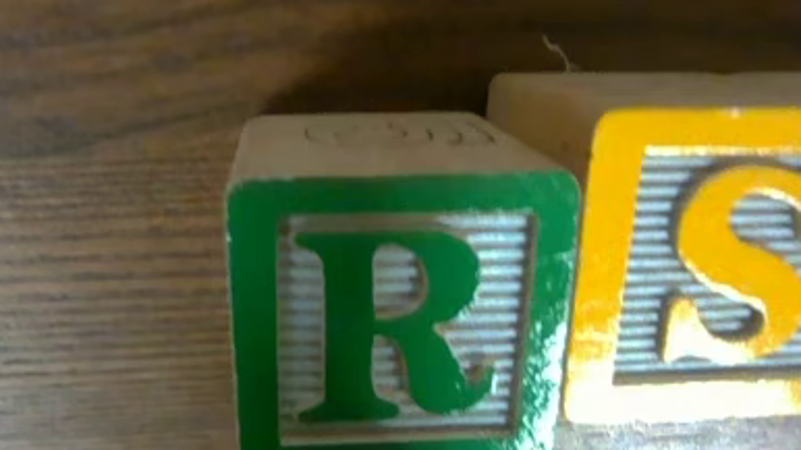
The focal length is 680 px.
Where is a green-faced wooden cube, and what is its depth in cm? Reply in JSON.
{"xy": [405, 216], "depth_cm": 5.7}
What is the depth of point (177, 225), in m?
0.09
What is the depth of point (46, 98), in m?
0.08
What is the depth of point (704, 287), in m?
0.06
